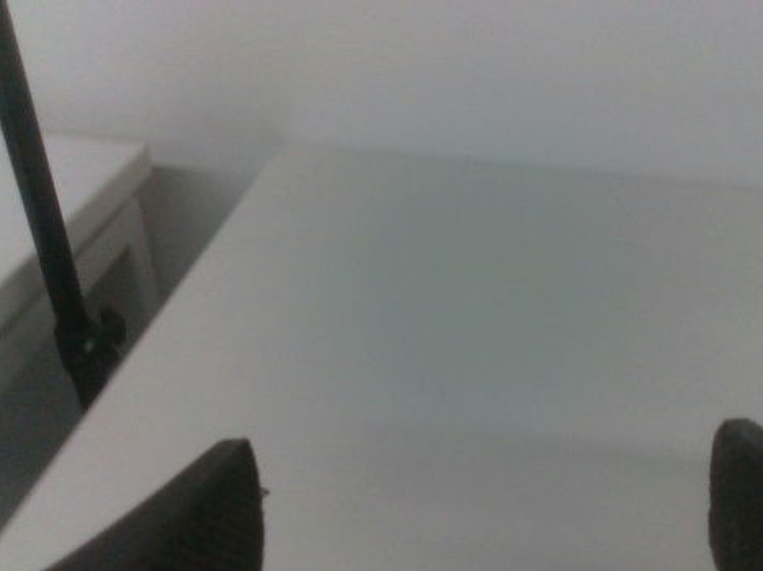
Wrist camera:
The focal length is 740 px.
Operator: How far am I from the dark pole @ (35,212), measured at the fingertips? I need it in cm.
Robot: 43.4 centimetres
